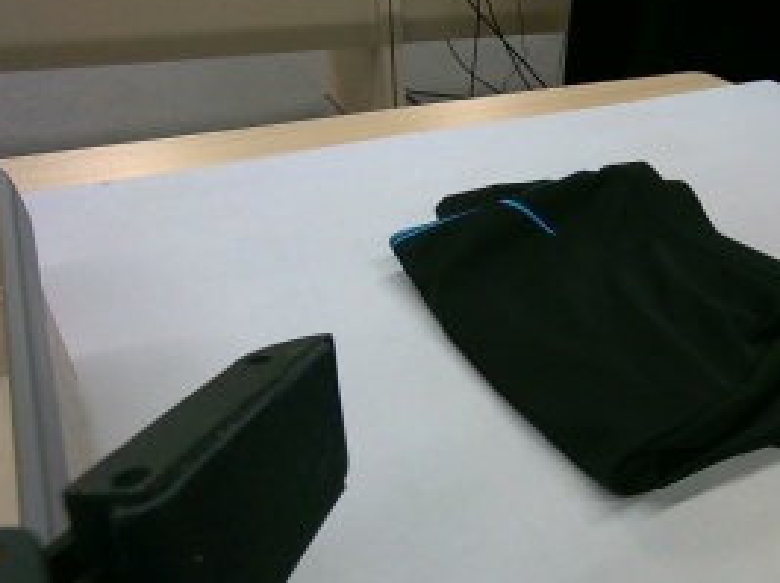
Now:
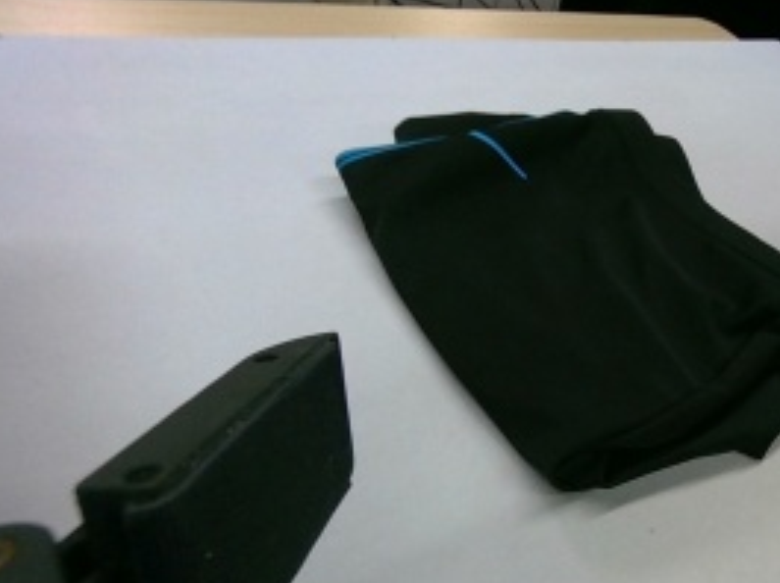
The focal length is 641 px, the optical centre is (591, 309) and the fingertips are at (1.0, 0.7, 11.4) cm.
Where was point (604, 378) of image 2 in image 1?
[646, 392]
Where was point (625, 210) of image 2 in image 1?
[646, 248]
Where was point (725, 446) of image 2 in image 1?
[764, 440]
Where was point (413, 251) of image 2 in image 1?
[465, 308]
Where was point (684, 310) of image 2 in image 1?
[709, 326]
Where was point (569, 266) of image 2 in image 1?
[602, 302]
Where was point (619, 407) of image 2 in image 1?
[662, 415]
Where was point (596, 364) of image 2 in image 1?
[636, 381]
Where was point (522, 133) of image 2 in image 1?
[546, 196]
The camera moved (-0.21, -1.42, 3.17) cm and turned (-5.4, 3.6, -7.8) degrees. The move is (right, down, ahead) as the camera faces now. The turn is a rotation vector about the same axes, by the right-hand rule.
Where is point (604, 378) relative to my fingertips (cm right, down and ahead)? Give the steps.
Same point in image 1: (646, 392)
Lens distortion: small
With the camera's turn undone = (646, 392) rotated by (5.4, -3.6, 7.8) degrees = (598, 335)
Disparity in y = 335 − 378 = -43 px
Pixels from centre = 335 − 309 = 26 px
Depth = (focal length × move down − pixels from centre × move ahead) / disparity = (641 × (-1.42) − 26 × 3.17) / (-43) = (-910.22 − 82.42) / (-43) = -992.64 / (-43) = 23.1 cm
Right of the camera = (x − centre x) × depth / focal length = (604 − 591) × 23.1 / 641 = 0.5 cm
Down from the camera = (y − centre y) × depth / focal length = (378 − 309) × 23.1 / 641 = 2.5 cm
From the fingertips = (right, down, depth) − fingertips = (0.5, 2.5, 23.1) − (1.0, 0.7, 11.4) = (-0.5, 1.8, 11.7) cm
Would the fingertips close on that exact spot? no
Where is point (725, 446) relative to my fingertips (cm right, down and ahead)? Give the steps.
Same point in image 1: (764, 440)
Lens distortion: small
With the camera's turn undone = (764, 440) rotated by (5.4, -3.6, 7.8) degrees = (705, 396)
Disparity in y = 396 − 446 = -50 px
Pixels from centre = 396 − 309 = 87 px
Depth = (focal length × move down − pixels from centre × move ahead) / disparity = (641 × (-1.42) − 87 × 3.17) / (-50) = (-910.22 − 275.79) / (-50) = -1186.01 / (-50) = 23.7 cm
Right of the camera = (x − centre x) × depth / focal length = (725 − 591) × 23.7 / 641 = 5.0 cm
Down from the camera = (y − centre y) × depth / focal length = (446 − 309) × 23.7 / 641 = 5.1 cm
From the fingertips = (right, down, depth) − fingertips = (5.0, 5.1, 23.7) − (1.0, 0.7, 11.4) = (4.0, 4.4, 12.3) cm
Would the fingertips close on that exact spot? no
